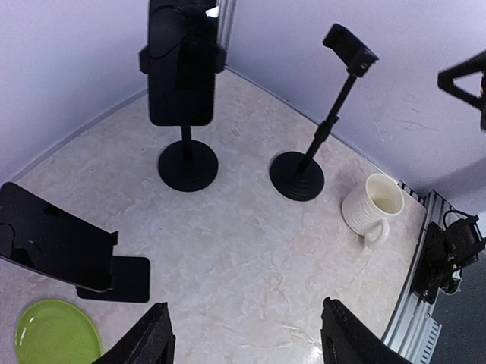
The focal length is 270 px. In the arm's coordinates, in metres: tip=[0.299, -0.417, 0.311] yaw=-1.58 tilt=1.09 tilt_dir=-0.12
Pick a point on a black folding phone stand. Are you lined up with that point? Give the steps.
Black folding phone stand: at (46, 240)
Spot straight below the gripper: (205, 340)
Gap right in the picture ≈ -0.165 m
Gap up in the picture ≈ 0.062 m
Picture right, in the arm's axes = (cos(yaw), sin(yaw)) = (cos(-1.58), sin(-1.58)) = (-0.009, -1.000)
Picture up, in the arm's axes = (-sin(yaw), cos(yaw)) = (1.000, -0.009)
Move = gap right · picture right + gap up · picture up = -0.165 · (-0.009, -1.000) + 0.062 · (1.000, -0.009) = (0.063, 0.164) m
Target = tip + move = (0.299, -0.417) + (0.063, 0.164) = (0.362, -0.253) m
Distance to move = √(0.063² + 0.164²) = 0.176 m
Lined up (within 0.02 m)? 0.176 ≥ 0.02, so no
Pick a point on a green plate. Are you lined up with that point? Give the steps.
Green plate: at (55, 334)
Spot straight below the gripper: (205, 340)
Gap right in the picture ≈ -0.226 m
Gap up in the picture ≈ -0.025 m, after correcting for the viewing angle (in raw pixels, the point is above the landing spot)
Picture right, in the arm's axes = (cos(yaw), sin(yaw)) = (cos(-1.58), sin(-1.58)) = (-0.009, -1.000)
Picture up, in the arm's axes = (-sin(yaw), cos(yaw)) = (1.000, -0.009)
Move = gap right · picture right + gap up · picture up = -0.226 · (-0.009, -1.000) + (-0.025) · (1.000, -0.009) = (-0.023, 0.226) m
Target = tip + move = (0.299, -0.417) + (-0.023, 0.226) = (0.276, -0.191) m
Distance to move = √((-0.023)² + 0.226²) = 0.227 m
Lined up (within 0.02 m)? 0.227 ≥ 0.02, so no
